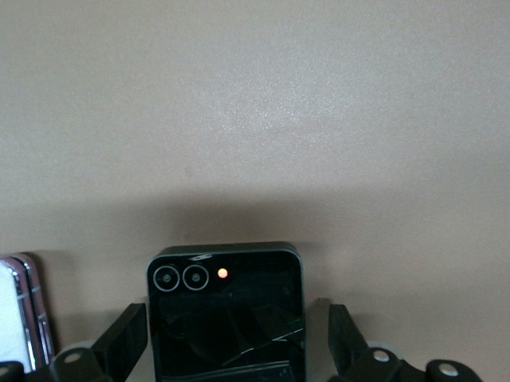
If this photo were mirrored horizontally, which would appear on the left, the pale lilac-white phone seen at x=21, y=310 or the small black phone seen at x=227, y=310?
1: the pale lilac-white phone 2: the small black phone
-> 2
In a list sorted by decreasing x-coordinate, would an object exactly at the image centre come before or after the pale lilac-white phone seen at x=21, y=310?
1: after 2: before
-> 2
